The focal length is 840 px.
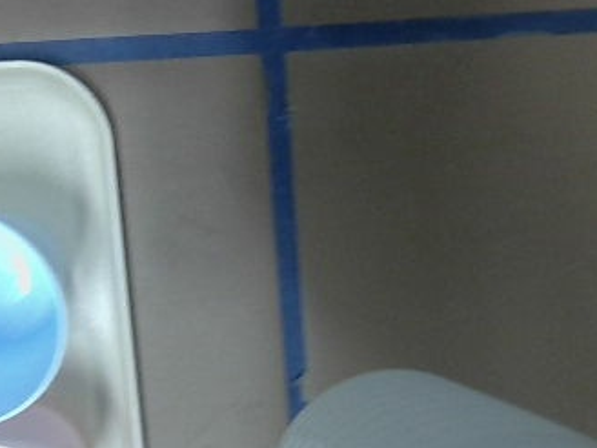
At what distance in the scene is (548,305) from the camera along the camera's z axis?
15.43 inches

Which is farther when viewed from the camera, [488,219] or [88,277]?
[488,219]

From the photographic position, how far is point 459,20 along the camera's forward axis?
14.56 inches

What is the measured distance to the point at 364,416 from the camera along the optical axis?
16.4cm

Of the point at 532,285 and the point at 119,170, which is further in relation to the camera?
the point at 532,285

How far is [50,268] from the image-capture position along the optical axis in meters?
0.280

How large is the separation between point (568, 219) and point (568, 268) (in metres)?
0.022

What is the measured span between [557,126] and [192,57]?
0.160 metres

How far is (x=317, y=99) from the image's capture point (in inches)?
14.34

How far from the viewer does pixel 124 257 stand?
35.7cm

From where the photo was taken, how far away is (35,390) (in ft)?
0.894

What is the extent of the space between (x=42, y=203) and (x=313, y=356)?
0.447 feet

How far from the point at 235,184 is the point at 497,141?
0.115m

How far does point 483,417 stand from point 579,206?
0.255 meters

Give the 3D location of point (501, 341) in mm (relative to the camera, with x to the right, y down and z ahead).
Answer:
(92, 54, 391)

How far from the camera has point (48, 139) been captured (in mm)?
345

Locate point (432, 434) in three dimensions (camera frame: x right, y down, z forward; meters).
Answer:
(0.023, 0.036, 0.146)

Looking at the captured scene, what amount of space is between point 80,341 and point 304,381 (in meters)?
0.102

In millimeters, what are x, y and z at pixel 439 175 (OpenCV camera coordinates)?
(61, -20, 377)

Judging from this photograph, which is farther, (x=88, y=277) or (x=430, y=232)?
(x=430, y=232)

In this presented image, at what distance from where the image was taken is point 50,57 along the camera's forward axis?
13.55 inches
